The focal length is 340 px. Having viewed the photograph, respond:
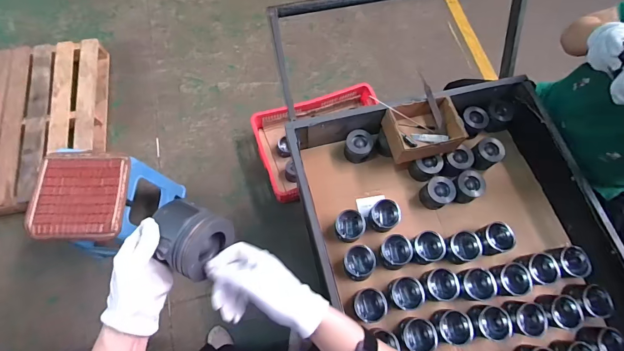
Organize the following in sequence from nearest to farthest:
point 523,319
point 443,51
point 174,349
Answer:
point 523,319 → point 174,349 → point 443,51

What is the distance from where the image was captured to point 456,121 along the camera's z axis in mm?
957

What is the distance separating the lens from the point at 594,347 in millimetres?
802

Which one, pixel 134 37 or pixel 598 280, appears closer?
pixel 598 280

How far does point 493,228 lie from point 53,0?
8.321 ft

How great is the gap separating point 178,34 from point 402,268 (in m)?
1.738

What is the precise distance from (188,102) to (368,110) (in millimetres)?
1092

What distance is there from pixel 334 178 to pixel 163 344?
952 millimetres

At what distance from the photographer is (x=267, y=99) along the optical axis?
1.694 metres

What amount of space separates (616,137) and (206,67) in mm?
1722

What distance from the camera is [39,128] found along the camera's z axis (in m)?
1.520

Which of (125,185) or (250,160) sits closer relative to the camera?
(125,185)

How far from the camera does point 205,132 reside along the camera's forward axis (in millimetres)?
1671

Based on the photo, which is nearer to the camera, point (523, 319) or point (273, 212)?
point (523, 319)

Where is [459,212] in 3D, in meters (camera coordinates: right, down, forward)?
(0.450, 0.113, 1.021)

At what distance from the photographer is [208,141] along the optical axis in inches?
65.31

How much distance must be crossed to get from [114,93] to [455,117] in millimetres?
1652

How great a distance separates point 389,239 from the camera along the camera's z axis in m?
0.942

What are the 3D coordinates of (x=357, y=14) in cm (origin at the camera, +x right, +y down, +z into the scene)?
(25.5, -90.6, 188.7)

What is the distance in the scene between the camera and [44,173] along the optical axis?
3.605ft

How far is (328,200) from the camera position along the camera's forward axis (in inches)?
42.13

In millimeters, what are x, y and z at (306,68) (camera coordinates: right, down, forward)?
(-28, -580, 1814)

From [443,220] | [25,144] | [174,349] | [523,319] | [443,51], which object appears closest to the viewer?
[523,319]
